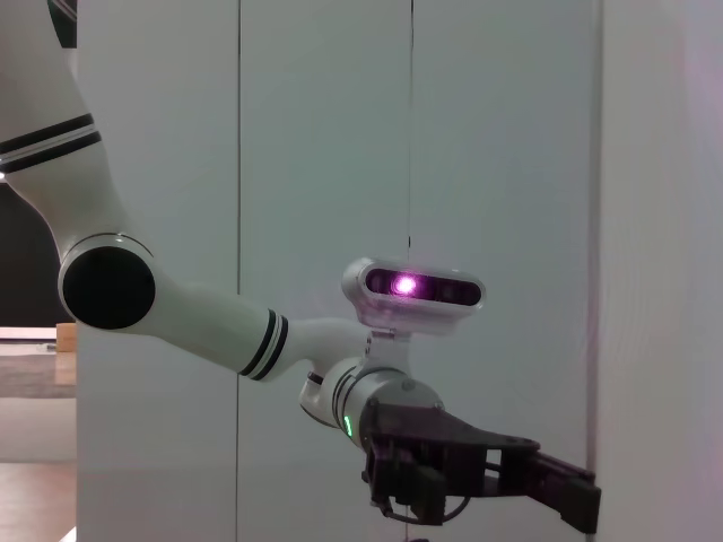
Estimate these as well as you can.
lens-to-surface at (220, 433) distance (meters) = 1.44
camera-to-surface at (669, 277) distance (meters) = 1.02
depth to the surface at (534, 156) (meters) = 1.34
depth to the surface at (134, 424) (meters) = 1.46
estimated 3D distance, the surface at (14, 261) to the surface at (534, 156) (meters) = 5.18
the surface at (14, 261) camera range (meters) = 5.46
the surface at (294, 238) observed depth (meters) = 1.41
